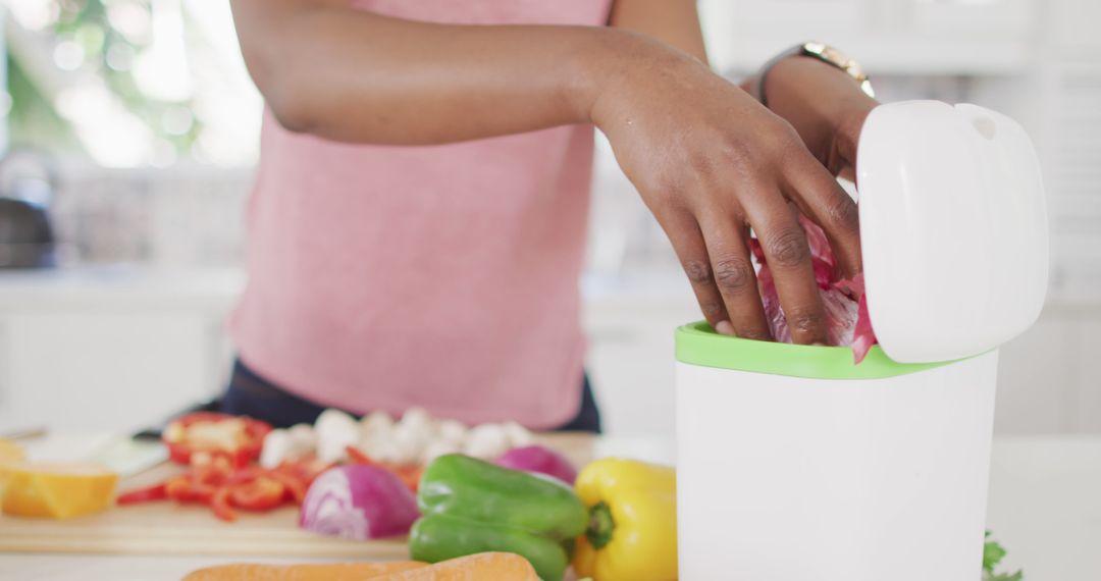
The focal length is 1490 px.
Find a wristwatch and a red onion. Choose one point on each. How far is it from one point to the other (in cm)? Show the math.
Wristwatch: pixel (822, 56), depth ~ 102.2 cm
Red onion: pixel (358, 504), depth ~ 100.4 cm
Gap in the image plane ~ 43.9 cm
Depth gap = 102.2 - 100.4 = 1.8 cm
Straight-line distance = sqrt(gap in the image plane**2 + depth gap**2) = sqrt(43.9**2 + 1.8**2) = 43.9 cm
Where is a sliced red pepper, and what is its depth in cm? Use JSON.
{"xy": [219, 449], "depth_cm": 116.9}
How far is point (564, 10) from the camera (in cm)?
123.8
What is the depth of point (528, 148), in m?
1.290
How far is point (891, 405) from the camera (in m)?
0.772
